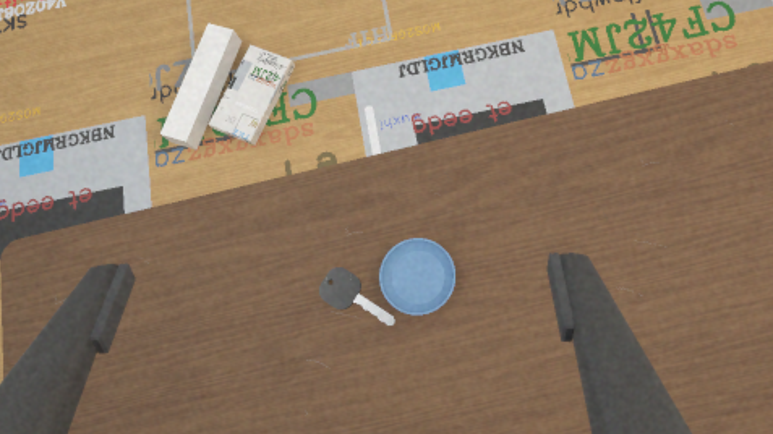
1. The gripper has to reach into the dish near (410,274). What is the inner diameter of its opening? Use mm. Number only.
52
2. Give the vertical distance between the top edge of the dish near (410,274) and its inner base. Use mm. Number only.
7
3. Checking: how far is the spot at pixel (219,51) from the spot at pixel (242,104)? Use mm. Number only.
48
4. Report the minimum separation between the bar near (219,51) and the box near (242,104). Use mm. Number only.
7
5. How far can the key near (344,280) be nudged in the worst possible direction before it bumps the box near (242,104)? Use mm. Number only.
119
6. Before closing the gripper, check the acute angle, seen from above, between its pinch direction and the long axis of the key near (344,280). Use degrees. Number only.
34
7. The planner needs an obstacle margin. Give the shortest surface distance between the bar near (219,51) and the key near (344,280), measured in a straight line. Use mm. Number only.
149
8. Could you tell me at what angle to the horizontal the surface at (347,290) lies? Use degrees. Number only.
1
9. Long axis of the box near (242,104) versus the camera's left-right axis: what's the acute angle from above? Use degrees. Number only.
66
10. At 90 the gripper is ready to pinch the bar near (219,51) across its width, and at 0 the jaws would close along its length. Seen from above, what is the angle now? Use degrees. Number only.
71
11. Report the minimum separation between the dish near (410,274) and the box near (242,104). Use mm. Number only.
140
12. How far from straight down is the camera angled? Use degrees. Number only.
15
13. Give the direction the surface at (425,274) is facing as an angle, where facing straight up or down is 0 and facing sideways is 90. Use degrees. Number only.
0
